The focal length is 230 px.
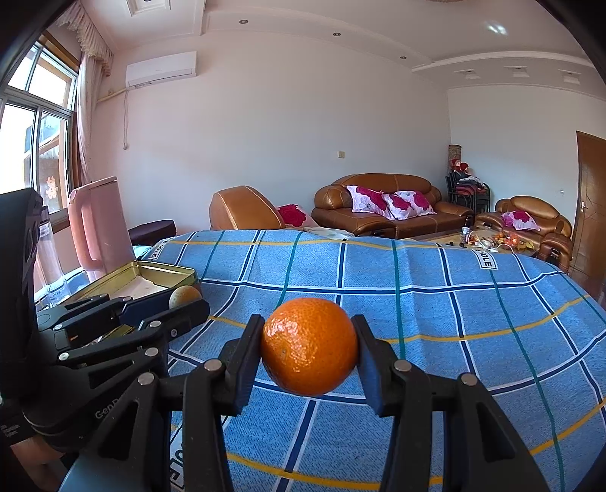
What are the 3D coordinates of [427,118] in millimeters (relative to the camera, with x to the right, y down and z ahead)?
(2097, -2440, 3035)

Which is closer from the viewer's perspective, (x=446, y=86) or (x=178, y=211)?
(x=178, y=211)

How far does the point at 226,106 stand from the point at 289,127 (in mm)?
764

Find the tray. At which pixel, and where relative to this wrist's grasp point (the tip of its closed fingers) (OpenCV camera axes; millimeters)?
(167, 271), offset (-238, -19, 219)

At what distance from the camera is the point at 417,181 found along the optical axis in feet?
9.755

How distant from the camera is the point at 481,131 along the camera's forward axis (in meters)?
2.708

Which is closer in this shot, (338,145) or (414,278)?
(414,278)

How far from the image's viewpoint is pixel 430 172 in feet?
11.038

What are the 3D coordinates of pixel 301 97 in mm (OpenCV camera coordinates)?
(-51, -1941, 2270)

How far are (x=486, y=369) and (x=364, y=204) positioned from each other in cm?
230.2

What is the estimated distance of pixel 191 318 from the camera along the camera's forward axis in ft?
0.448

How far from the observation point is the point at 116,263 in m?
0.378

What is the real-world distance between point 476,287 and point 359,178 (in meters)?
2.704

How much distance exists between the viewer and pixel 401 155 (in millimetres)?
3051

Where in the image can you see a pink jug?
(99, 223)

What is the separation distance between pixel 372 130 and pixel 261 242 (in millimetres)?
3120

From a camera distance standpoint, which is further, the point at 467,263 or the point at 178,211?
the point at 178,211

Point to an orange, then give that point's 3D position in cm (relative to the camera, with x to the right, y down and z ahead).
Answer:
(309,346), at (0.1, 3.4, 8.6)

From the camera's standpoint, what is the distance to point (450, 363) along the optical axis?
7.35 inches

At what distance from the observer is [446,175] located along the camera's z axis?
3.489 meters
